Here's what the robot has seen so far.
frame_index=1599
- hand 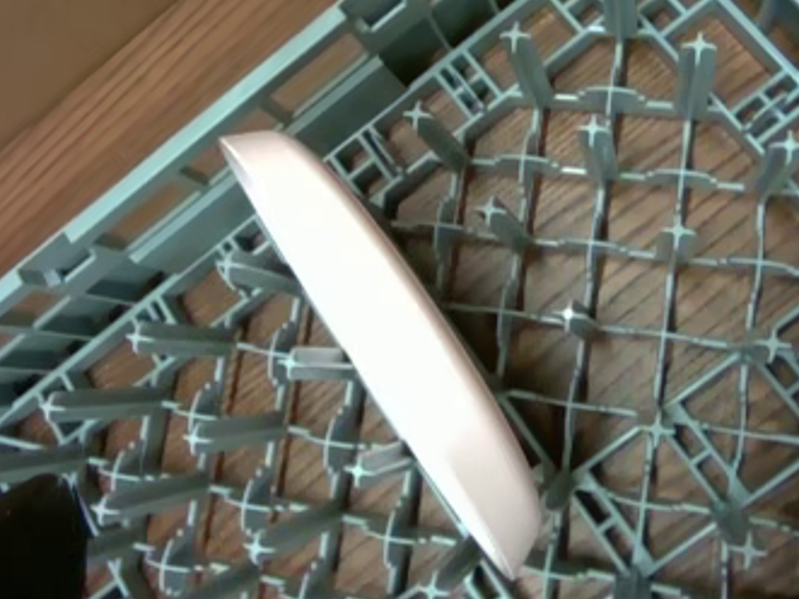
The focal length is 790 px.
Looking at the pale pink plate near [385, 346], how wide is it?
2.7 cm
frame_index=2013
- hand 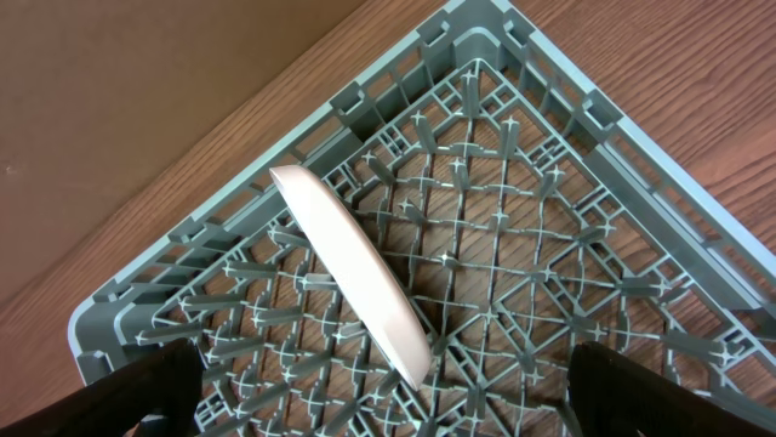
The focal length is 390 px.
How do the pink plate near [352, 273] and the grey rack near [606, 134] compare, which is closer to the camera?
the pink plate
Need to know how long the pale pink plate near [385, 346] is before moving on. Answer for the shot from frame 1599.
14.6 cm
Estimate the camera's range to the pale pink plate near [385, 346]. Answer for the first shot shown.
20.3 cm
